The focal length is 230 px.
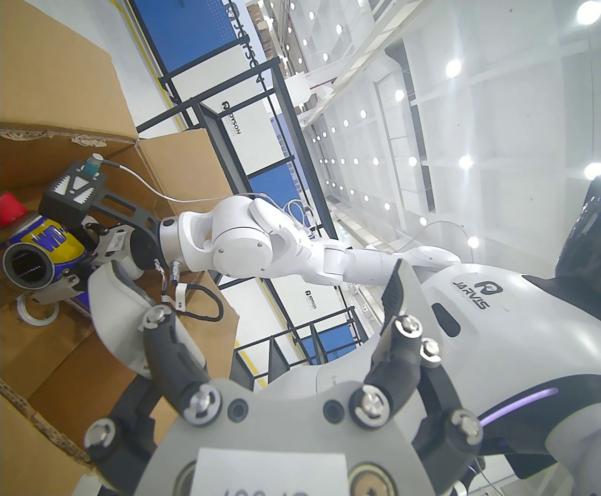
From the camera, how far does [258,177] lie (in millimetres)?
2993

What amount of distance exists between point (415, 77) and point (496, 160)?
217.2 centimetres

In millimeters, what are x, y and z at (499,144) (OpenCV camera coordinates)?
(3578, -1816, 3547)

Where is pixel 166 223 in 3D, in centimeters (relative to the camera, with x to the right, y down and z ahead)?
(-14.6, -3.4, 26.9)

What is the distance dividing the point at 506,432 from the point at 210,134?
113.4 centimetres

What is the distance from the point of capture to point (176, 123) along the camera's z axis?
8.525 ft

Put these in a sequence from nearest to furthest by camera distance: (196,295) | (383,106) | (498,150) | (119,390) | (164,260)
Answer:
(119,390)
(164,260)
(196,295)
(498,150)
(383,106)

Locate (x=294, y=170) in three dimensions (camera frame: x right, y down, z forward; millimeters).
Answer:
(97, -1099, 3038)

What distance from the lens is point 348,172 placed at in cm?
646.9

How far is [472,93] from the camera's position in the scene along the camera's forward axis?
140.29 inches

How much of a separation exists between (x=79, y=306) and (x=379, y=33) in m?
5.550

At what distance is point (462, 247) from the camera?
462.3 cm

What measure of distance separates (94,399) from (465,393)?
40.9cm

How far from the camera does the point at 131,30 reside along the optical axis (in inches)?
84.53

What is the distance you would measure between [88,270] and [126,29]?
323.9 cm

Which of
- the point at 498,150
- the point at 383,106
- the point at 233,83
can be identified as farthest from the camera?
the point at 383,106

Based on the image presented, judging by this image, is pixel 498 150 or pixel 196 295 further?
pixel 498 150

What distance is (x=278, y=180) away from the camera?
3020 millimetres

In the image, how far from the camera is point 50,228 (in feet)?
0.808

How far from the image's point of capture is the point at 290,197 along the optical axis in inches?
122.77

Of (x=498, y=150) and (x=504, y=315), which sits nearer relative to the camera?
(x=504, y=315)

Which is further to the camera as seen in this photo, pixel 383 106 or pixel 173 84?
pixel 383 106

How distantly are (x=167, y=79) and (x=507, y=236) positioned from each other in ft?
19.317
